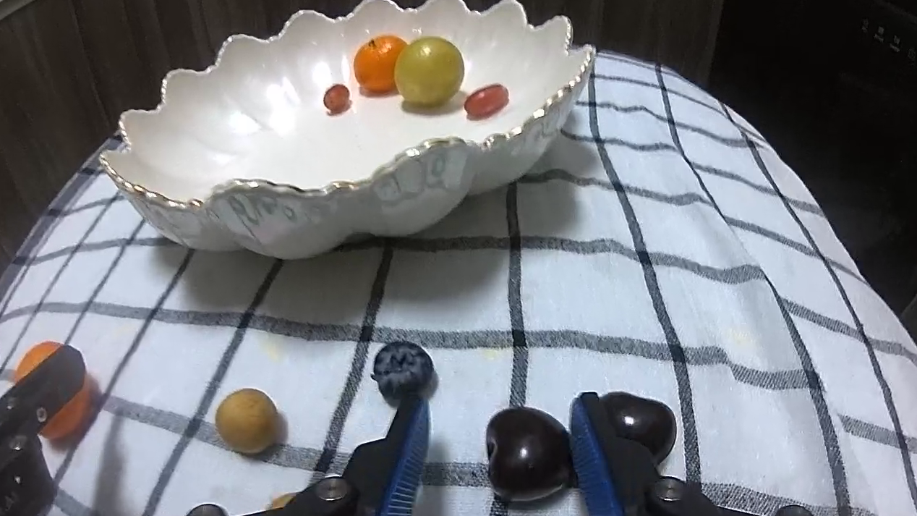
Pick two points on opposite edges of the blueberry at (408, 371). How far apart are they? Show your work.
Real size ~ 2.2 cm
Edge pixels: (372, 379), (434, 367)
Size in pixels = sqrt((434 - 372)**2 + (379 - 367)**2) = 63 px
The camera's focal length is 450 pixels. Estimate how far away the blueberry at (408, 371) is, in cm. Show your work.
Distance from the camera = focal length * real size / size in pixels = 450 * 2.2 / 63 = 15.7 cm
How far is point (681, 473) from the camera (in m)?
0.13
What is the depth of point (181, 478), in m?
0.12
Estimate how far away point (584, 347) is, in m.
0.16
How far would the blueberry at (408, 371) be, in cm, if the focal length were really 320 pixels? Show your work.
Distance from the camera = focal length * real size / size in pixels = 320 * 2.2 / 63 = 11.2 cm
